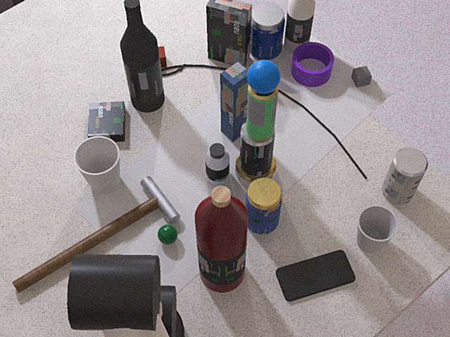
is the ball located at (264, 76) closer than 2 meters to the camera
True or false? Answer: true
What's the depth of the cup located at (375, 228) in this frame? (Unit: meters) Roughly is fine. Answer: 1.3 meters
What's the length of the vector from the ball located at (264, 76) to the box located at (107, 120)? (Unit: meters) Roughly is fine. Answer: 0.5 meters
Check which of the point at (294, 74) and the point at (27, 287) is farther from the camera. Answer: the point at (294, 74)
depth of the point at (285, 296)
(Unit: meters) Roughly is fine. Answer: 1.3 meters
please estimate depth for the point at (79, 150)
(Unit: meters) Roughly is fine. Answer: 1.3 meters
